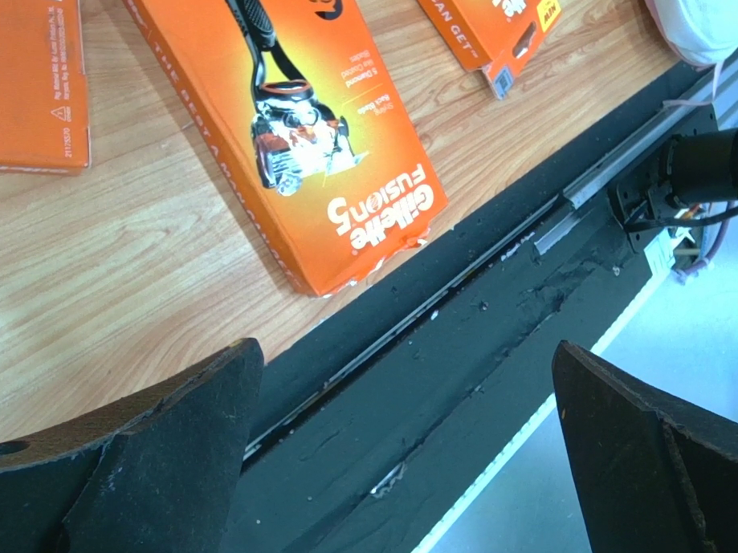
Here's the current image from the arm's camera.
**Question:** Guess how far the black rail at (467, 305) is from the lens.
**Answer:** 0.342 meters.

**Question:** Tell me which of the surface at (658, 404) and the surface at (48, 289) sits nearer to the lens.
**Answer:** It's the surface at (658, 404).

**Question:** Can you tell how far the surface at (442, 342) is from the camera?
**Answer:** Somewhere near 0.331 meters.

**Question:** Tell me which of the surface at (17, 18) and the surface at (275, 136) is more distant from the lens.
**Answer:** I think the surface at (275, 136).

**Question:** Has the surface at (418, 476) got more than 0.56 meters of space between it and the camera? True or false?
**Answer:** False

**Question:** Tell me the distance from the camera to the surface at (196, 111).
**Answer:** Looks like 0.236 meters.

